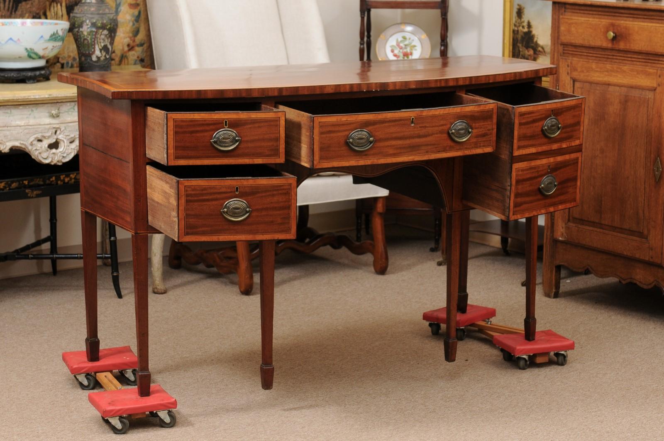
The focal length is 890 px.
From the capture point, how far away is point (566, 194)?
2963 millimetres

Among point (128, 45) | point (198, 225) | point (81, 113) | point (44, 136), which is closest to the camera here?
point (198, 225)

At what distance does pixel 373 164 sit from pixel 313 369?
92 cm

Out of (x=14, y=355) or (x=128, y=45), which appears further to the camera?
(x=128, y=45)

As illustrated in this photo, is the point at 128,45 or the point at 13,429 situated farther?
the point at 128,45

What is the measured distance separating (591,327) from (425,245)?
151 cm

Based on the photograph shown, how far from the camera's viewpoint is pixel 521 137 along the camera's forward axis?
110 inches

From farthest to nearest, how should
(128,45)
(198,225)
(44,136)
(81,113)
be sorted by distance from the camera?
(128,45) > (44,136) > (81,113) > (198,225)

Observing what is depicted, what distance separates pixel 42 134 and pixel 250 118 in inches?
58.9

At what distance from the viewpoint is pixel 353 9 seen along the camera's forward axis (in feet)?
17.4

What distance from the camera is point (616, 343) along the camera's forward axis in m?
3.46

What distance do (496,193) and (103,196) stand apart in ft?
4.14

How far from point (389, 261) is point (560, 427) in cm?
210

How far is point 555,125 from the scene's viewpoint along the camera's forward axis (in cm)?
286

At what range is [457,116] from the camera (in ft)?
8.83

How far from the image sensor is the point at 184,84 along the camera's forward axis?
8.63ft

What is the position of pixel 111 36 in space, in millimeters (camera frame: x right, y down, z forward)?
(-1004, -840, 4047)

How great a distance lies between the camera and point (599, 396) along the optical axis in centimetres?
295

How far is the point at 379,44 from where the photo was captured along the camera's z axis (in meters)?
4.91

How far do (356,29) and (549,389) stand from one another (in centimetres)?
295

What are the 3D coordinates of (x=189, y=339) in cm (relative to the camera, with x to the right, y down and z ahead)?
(-57, 47, 351)

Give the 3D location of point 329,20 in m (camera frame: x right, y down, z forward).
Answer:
(-0.01, -1.18, 5.21)

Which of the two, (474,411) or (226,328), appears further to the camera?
(226,328)
